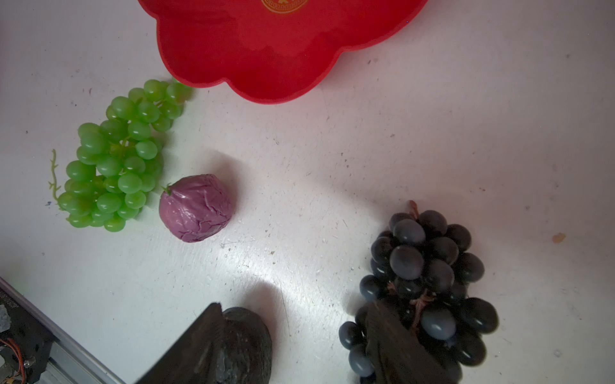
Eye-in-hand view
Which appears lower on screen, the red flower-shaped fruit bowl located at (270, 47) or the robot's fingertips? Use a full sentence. In the picture, the robot's fingertips appear lower than the red flower-shaped fruit bowl located at (270, 47).
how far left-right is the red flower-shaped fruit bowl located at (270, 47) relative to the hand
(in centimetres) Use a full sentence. Laterally, the red flower-shaped fruit bowl lies away from the gripper tips by 2.9 cm left.
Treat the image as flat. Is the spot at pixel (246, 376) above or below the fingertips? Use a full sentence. In the image, the spot at pixel (246, 376) is below the fingertips.
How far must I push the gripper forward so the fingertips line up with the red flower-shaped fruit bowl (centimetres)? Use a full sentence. The fingertips would draw even with the red flower-shaped fruit bowl after a forward move of 18.1 cm.
